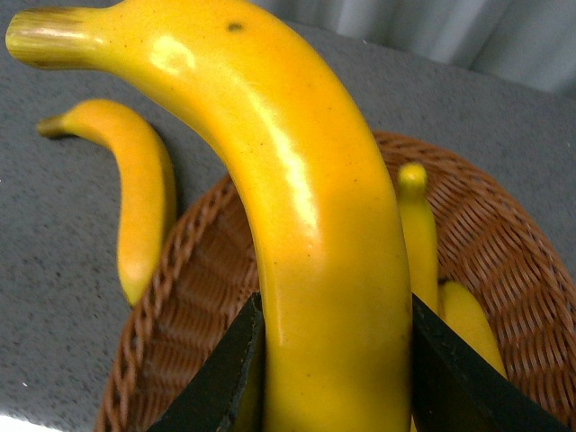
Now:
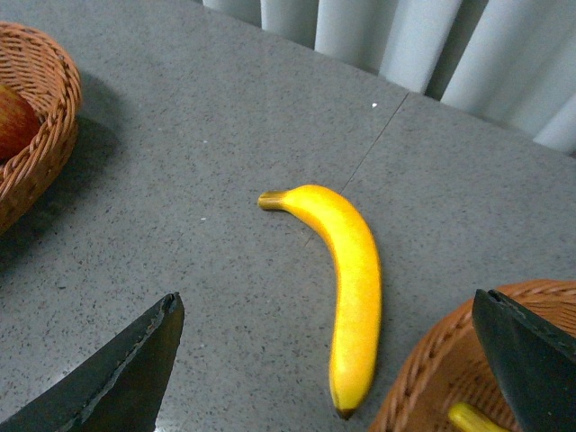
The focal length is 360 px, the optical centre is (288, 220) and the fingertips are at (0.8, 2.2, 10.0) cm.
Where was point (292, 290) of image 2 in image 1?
[88, 211]
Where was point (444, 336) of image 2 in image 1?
[209, 205]
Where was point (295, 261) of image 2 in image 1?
[90, 183]
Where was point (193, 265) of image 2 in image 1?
out of view
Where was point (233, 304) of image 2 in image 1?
[19, 239]
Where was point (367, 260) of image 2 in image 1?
[146, 157]
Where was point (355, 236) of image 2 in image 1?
[136, 139]
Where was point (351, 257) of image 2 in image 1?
[131, 158]
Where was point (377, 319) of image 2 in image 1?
[161, 212]
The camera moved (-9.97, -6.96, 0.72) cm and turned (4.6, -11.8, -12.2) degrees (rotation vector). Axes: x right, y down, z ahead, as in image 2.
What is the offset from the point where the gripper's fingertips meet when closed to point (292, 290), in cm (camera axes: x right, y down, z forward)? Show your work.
In image 1: (88, 211)
Lens distortion: small
Without the rotation = (88, 211) rotated by (-4.6, 11.8, 12.2) degrees = (179, 208)
Parallax in x = 179 - 292 = -113 px
Pixels from centre = 179 - 288 = -109 px
Depth = (focal length × move right - pixels from centre × move ahead) / parallax = (360 × (-9.97) - (-109) × 0.72) / (-113) = (-3589.2 - (-78.48)) / (-113) = -3510.72 / (-113) = 31.1 cm
Right of the camera = (x - centre x) × depth / focal length = (292 - 288) × 31.1 / 360 = 0.3 cm
Down from the camera = (y - centre y) × depth / focal length = (290 - 220) × 31.1 / 360 = 6.0 cm
Offset = (right, down, depth) - fingertips = (0.3, 6.0, 31.1) - (0.8, 2.2, 10.0) = (-0.5, 3.8, 21.1) cm
Would the fingertips close on that exact spot? no
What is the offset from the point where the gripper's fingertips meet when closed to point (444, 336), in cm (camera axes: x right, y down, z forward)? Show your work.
In image 1: (209, 205)
Lens distortion: small
Without the rotation = (209, 205) rotated by (-4.6, 11.8, 12.2) degrees = (286, 226)
Parallax in x = 286 - 444 = -158 px
Pixels from centre = 286 - 288 = -2 px
Depth = (focal length × move right - pixels from centre × move ahead) / parallax = (360 × (-9.97) - (-2) × 0.72) / (-158) = (-3589.2 - (-1.44)) / (-158) = -3587.76 / (-158) = 22.7 cm
Right of the camera = (x - centre x) × depth / focal length = (444 - 288) × 22.7 / 360 = 9.8 cm
Down from the camera = (y - centre y) × depth / focal length = (336 - 220) × 22.7 / 360 = 7.3 cm
Offset = (right, down, depth) - fingertips = (9.8, 7.3, 22.7) - (0.8, 2.2, 10.0) = (9.0, 5.1, 12.7) cm
Would the fingertips close on that exact spot? no
